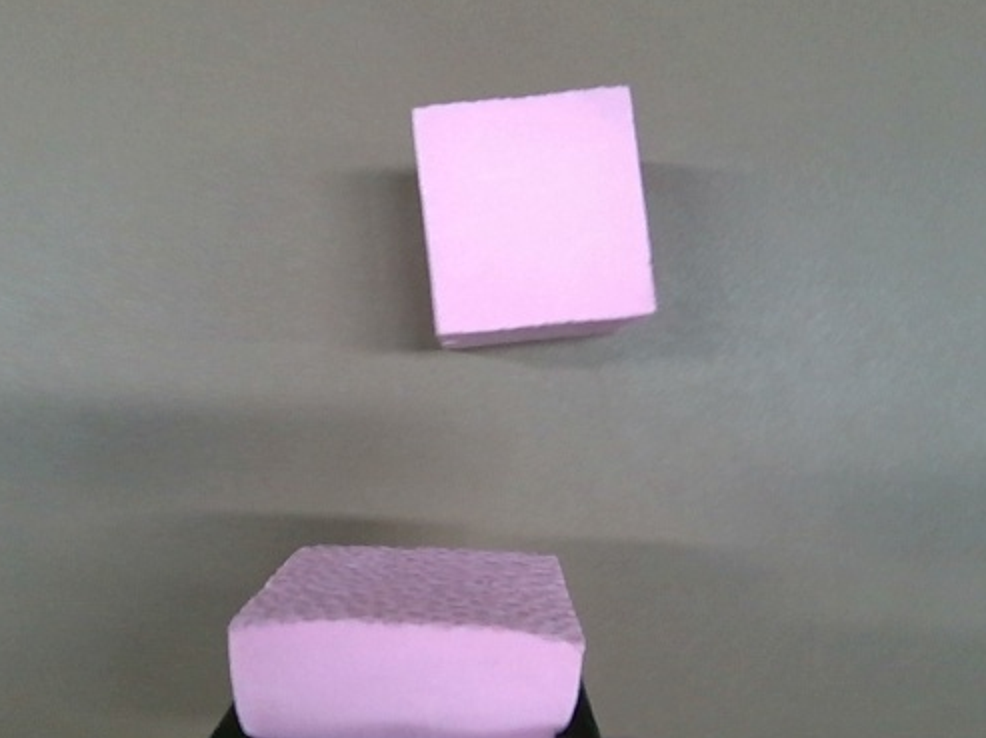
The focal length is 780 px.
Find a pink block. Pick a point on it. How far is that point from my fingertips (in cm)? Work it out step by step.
Where the fingertips would meet: pixel (415, 693), depth ~ 16.4 cm
Pink block: pixel (531, 179), depth ~ 21.2 cm
Ahead = object depth - fingertip depth = 21.2 - 16.4 = 4.8 cm
Right of the fingertips ~ 2.8 cm
Down from the fingertips ~ -12.3 cm
Distance = sqrt(ahead**2 + right**2 + down**2) = sqrt(4.8**2 + 2.8**2 + (-12.3)**2) = 13.5 cm
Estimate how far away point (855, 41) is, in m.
0.26
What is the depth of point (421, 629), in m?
0.12
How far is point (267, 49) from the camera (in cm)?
26.7
